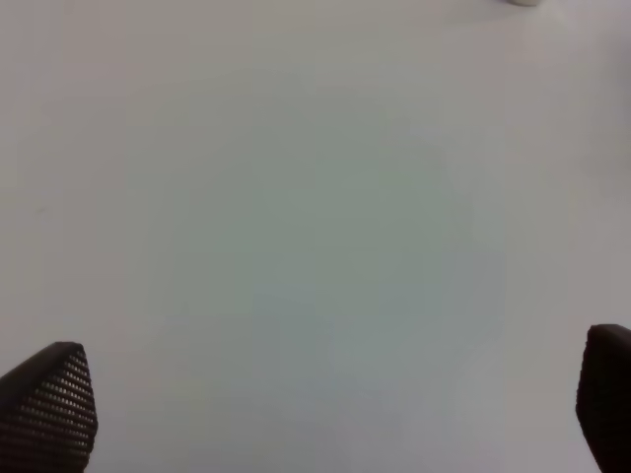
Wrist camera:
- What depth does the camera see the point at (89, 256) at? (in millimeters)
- about 414 millimeters
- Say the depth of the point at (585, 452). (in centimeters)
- about 34.6 centimeters
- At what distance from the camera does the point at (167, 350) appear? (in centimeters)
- about 37.7 centimeters
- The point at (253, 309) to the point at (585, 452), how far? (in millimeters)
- about 214 millimeters
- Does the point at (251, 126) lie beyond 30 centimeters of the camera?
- yes
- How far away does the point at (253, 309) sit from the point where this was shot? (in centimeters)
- about 39.3 centimeters
